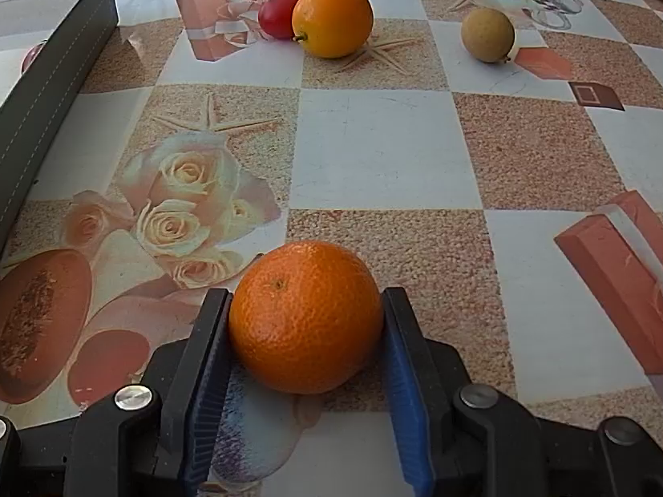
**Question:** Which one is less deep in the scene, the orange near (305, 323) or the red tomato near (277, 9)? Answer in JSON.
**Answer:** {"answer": "orange"}

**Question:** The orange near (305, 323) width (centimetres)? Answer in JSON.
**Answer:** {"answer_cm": 3.4}

